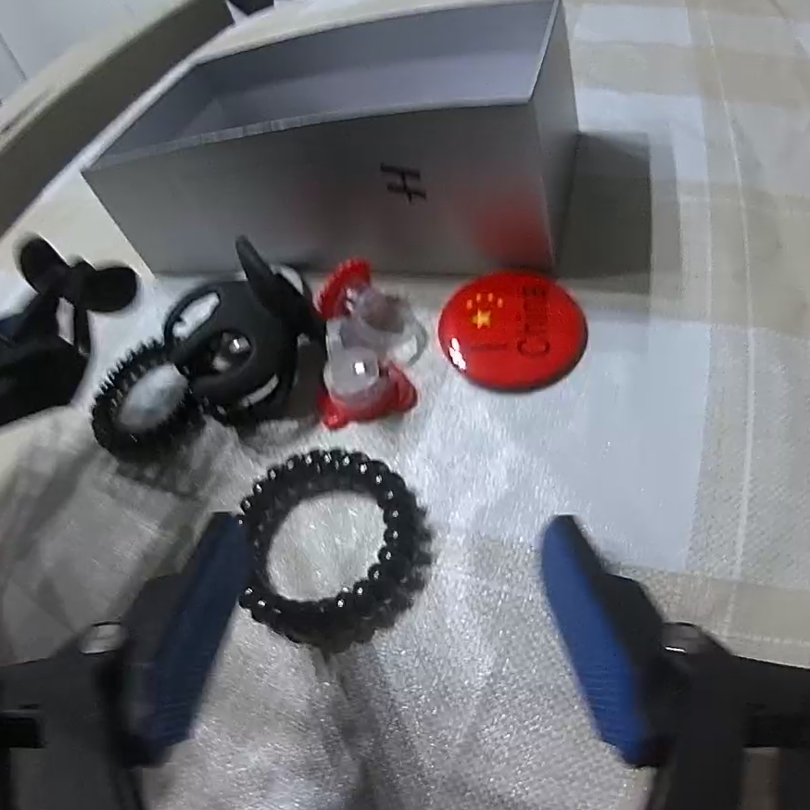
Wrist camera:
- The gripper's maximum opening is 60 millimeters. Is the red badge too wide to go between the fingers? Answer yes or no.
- No.
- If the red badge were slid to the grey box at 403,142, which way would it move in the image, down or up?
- Up.
